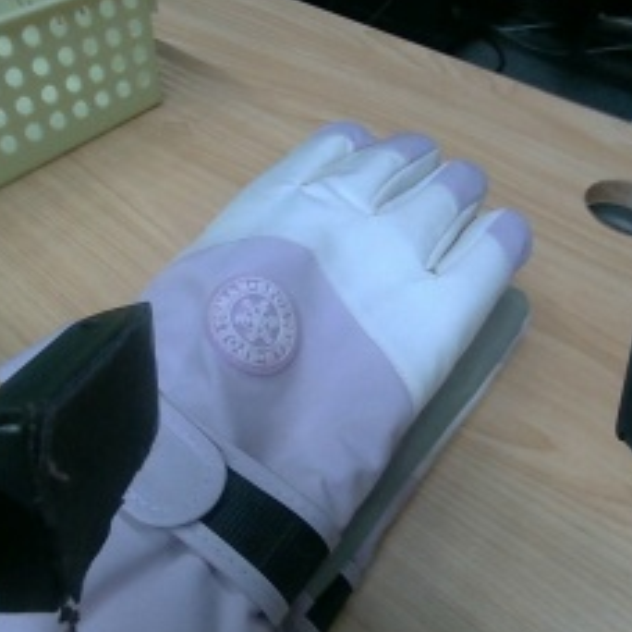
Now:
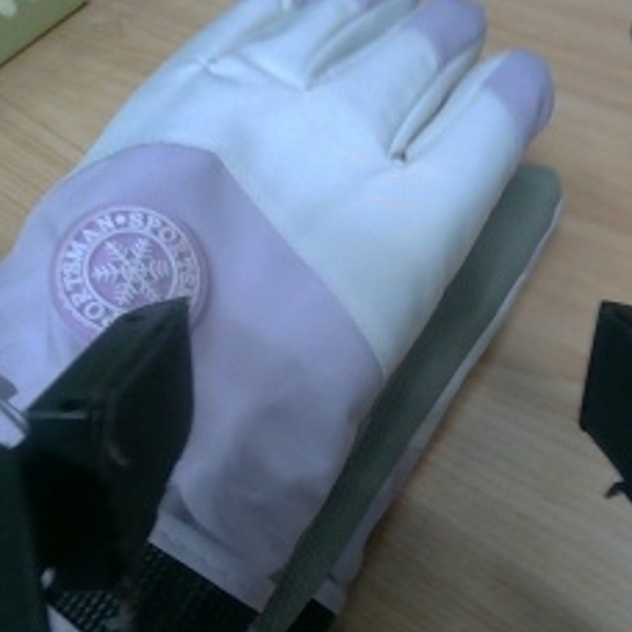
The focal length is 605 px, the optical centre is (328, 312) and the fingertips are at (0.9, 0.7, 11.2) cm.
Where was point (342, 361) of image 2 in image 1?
[389, 398]
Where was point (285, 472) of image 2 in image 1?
[351, 464]
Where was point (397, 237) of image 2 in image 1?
[428, 323]
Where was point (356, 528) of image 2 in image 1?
[372, 529]
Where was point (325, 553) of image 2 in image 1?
[356, 537]
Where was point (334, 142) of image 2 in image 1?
[389, 255]
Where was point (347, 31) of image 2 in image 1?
[397, 177]
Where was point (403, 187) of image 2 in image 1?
[433, 291]
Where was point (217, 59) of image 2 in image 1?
[308, 184]
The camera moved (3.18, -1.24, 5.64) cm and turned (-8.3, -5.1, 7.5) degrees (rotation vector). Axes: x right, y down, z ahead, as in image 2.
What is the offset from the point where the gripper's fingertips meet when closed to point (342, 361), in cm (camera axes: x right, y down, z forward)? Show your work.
Match in image 1: (389, 398)
Lens distortion: small
With the camera's turn undone = (389, 398) rotated by (8.3, 5.1, -7.5) degrees = (448, 298)
Parallax in x = 448 - 342 = 106 px
Pixels from centre = 448 - 328 = 120 px
Depth = (focal length * move right - pixels from centre * move ahead) / parallax = (605 * 3.18 - 120 * 5.64) / 106 = (1923.9 - 676.8) / 106 = 1247.1 / 106 = 11.8 cm
Right of the camera = (x - centre x) * depth / focal length = (342 - 328) * 11.8 / 605 = 0.3 cm
Down from the camera = (y - centre y) * depth / focal length = (361 - 312) * 11.8 / 605 = 1.0 cm
Offset = (right, down, depth) - fingertips = (0.3, 1.0, 11.8) - (0.9, 0.7, 11.2) = (-0.6, 0.3, 0.6) cm
Would closing now pinch that exact spot? yes
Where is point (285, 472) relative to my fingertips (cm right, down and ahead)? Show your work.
Match in image 1: (351, 464)
Lens distortion: small
With the camera's turn undone = (351, 464) rotated by (8.3, 5.1, -7.5) degrees = (418, 367)
Parallax in x = 418 - 285 = 133 px
Pixels from centre = 418 - 328 = 90 px
Depth = (focal length * move right - pixels from centre * move ahead) / parallax = (605 * 3.18 - 90 * 5.64) / 133 = (1923.9 - 507.6) / 133 = 1416.3 / 133 = 10.6 cm
Right of the camera = (x - centre x) * depth / focal length = (285 - 328) * 10.6 / 605 = -0.8 cm
Down from the camera = (y - centre y) * depth / focal length = (472 - 312) * 10.6 / 605 = 2.8 cm
Offset = (right, down, depth) - fingertips = (-0.8, 2.8, 10.6) - (0.9, 0.7, 11.2) = (-1.7, 2.1, -0.6) cm
Would closing now pinch that exact spot? no
